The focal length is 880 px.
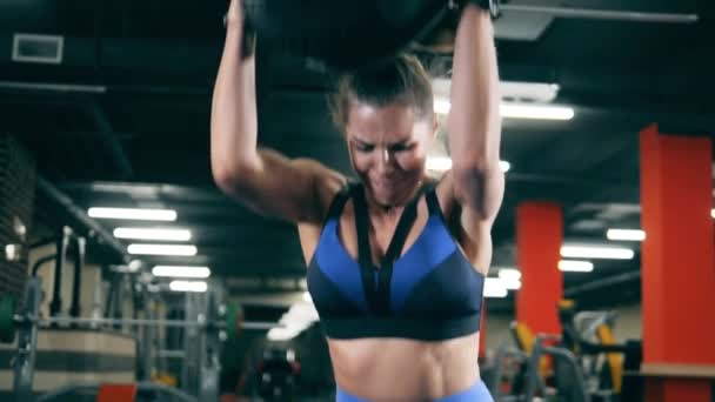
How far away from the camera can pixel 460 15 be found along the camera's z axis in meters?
1.04

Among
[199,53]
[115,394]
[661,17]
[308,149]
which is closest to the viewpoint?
[115,394]

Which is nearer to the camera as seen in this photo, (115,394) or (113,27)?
(115,394)

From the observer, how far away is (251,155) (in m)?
1.20

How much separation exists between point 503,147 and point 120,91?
4075mm

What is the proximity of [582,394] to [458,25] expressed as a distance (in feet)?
16.6

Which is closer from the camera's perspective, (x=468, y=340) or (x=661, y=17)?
(x=468, y=340)

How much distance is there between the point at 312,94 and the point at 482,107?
5.39 meters

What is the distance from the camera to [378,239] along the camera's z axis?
1.34 metres

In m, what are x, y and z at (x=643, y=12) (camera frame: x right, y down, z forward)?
(1.77, -1.17, 5.41)

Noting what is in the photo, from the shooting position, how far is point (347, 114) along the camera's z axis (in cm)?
131

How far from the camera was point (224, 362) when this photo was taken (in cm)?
1834

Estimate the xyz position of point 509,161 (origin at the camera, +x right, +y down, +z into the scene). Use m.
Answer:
(1.59, -0.41, 9.14)

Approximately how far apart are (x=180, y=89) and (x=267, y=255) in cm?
970

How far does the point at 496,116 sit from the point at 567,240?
12.8m

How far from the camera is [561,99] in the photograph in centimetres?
648

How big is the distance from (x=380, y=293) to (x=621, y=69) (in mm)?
5773

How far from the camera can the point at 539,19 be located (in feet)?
18.2

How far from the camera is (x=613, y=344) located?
681 centimetres

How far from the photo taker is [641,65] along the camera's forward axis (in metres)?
6.52

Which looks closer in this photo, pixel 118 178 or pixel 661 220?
pixel 661 220

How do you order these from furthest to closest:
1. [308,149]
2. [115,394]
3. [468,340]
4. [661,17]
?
[308,149]
[661,17]
[115,394]
[468,340]

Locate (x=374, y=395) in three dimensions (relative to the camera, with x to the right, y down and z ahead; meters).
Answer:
(0.03, 0.29, 1.31)
